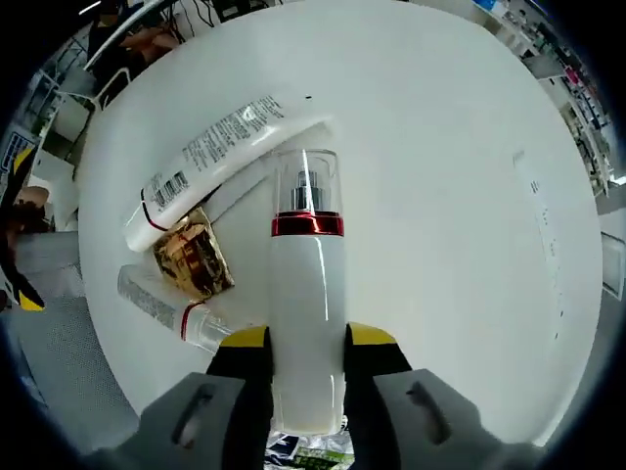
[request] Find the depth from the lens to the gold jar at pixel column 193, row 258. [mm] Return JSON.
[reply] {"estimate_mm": 137}
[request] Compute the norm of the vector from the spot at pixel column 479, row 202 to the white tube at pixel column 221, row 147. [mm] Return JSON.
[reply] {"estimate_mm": 206}
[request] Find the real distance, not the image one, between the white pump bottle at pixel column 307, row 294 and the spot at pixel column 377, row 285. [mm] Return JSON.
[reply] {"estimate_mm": 60}
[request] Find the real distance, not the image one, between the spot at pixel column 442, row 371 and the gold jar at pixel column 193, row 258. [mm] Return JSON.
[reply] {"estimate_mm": 217}
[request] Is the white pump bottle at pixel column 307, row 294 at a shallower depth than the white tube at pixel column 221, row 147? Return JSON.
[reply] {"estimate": true}
